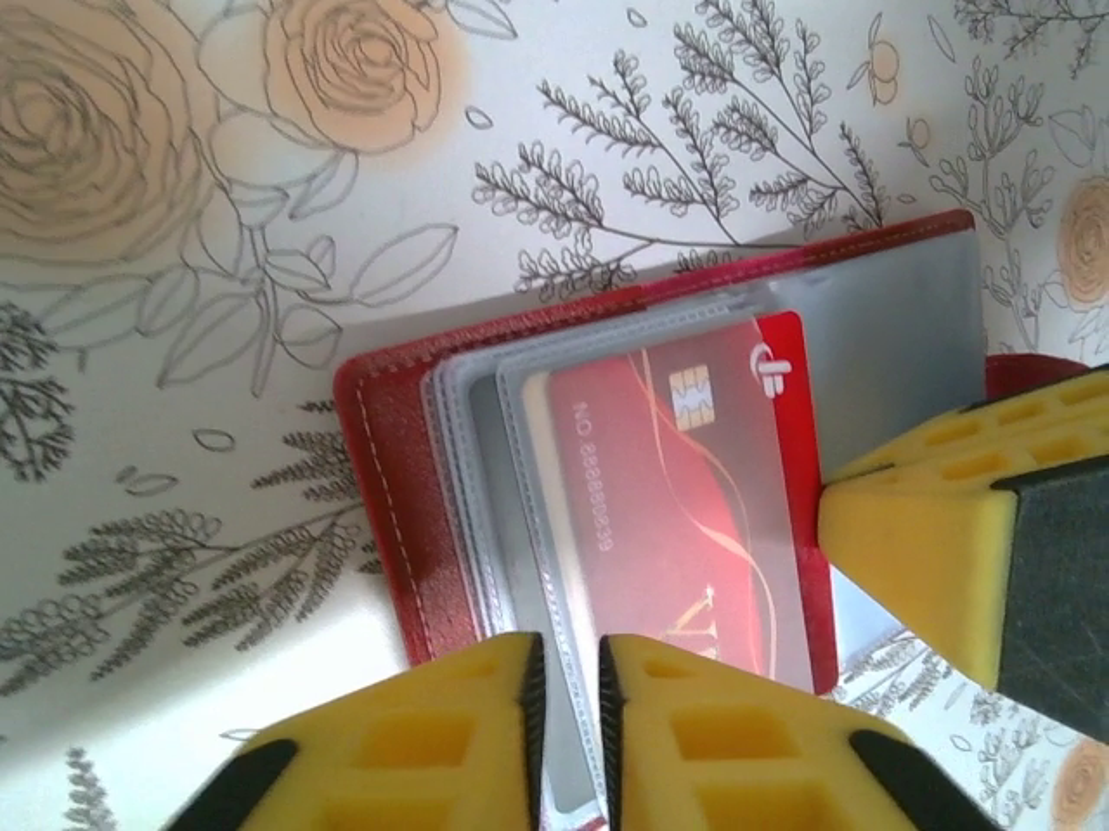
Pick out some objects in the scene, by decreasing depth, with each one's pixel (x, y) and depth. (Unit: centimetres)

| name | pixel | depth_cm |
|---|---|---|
| red bank card | [680, 476] | 12.4 |
| red leather card holder | [380, 400] | 10.5 |

